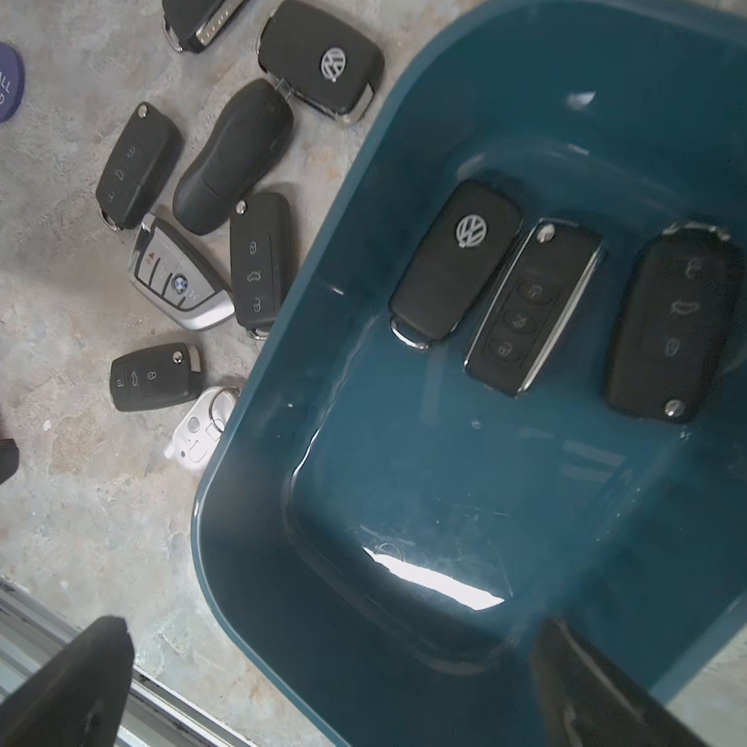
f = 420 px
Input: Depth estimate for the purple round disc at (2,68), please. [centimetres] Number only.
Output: 30.6
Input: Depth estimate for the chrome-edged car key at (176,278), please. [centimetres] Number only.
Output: 24.9
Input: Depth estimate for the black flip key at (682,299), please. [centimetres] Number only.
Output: 15.4
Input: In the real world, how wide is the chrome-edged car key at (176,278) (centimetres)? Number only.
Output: 4.2
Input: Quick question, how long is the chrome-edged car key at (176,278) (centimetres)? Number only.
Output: 7.3
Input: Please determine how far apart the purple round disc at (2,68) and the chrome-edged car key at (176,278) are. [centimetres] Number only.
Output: 22.4
